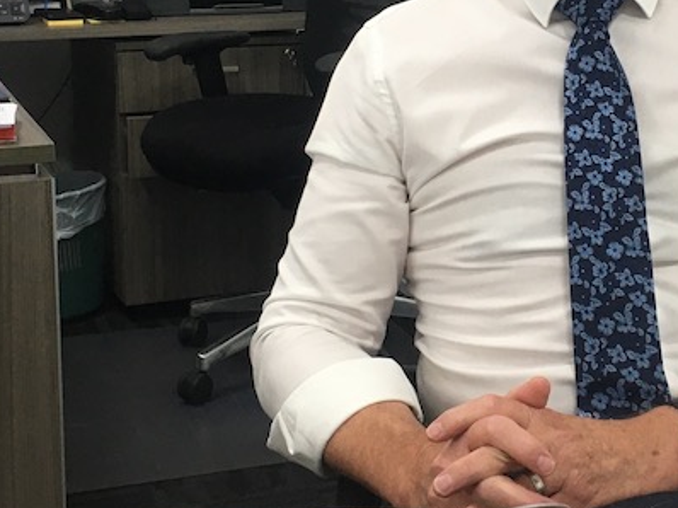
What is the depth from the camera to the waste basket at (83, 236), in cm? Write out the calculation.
Edges: (79, 170), (79, 319)
Real span across the view ≈ 37.8 cm
Apparent span = 319 - 170 = 149 px
Focal length ≈ 1420 px
Distance = focal length · real span / apparent span = 1420 · 37.8 / 149 = 360.2 cm
